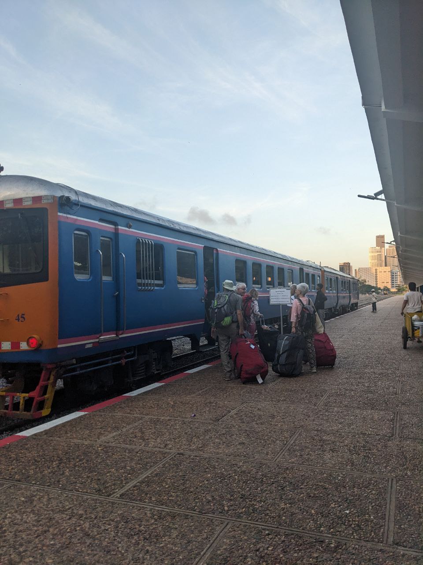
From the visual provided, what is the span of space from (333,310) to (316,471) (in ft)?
85.3

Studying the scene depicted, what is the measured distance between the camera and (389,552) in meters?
2.76

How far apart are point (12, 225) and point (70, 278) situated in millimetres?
1014

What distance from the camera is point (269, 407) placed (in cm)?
625

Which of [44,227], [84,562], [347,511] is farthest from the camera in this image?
[44,227]

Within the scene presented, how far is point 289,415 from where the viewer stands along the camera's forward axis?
19.1 feet

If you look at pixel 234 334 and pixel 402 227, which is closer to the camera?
pixel 234 334

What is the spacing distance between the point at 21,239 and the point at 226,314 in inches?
145

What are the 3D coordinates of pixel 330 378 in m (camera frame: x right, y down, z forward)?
(2.06, 1.65, 8.30)

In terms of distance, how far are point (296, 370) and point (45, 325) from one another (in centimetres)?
445

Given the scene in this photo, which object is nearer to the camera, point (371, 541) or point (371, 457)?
point (371, 541)

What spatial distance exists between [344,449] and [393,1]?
597 cm

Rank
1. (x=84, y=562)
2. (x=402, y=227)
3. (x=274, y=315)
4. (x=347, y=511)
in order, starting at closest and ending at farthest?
(x=84, y=562), (x=347, y=511), (x=274, y=315), (x=402, y=227)

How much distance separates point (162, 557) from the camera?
2.78 m

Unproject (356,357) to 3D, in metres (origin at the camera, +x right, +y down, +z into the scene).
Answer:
(3.22, 1.67, 10.64)

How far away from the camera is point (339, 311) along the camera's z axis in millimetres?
31781

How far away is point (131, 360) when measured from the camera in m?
8.12

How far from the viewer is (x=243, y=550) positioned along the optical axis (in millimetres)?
2834

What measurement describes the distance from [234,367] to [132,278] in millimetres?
2300

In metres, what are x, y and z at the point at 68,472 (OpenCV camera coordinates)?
(-1.23, 1.62, 4.11)

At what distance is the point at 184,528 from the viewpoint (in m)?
3.10

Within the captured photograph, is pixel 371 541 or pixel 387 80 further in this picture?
pixel 387 80

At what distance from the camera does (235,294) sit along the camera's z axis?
861 cm
